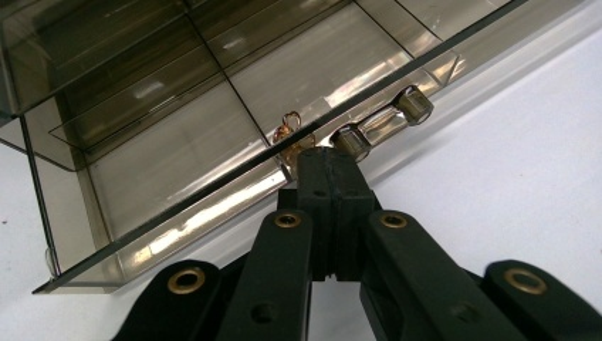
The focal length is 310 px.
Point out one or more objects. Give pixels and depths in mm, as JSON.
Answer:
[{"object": "smoky plastic organizer box", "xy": [213, 107], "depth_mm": 140}]

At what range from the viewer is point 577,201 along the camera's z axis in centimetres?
10.0

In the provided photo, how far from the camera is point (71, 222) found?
128mm

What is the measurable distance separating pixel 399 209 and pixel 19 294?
14.9 centimetres

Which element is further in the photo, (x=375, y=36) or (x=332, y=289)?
(x=375, y=36)

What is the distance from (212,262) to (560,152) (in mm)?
129

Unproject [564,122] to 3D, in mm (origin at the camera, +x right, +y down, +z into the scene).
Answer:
(95, -17, 111)

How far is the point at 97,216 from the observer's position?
0.127 metres

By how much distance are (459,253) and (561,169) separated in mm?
47

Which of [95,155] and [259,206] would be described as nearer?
[259,206]

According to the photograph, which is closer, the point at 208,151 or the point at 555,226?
the point at 555,226

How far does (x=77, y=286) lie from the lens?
0.117 meters

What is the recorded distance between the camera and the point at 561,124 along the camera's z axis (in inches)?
4.35

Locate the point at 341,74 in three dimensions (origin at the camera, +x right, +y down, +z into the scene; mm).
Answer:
(18, -42, 135)

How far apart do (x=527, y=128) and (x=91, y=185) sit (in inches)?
6.99

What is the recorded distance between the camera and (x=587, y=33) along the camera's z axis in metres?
0.123

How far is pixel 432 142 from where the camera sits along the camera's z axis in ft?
0.381

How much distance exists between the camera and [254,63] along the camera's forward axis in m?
0.146
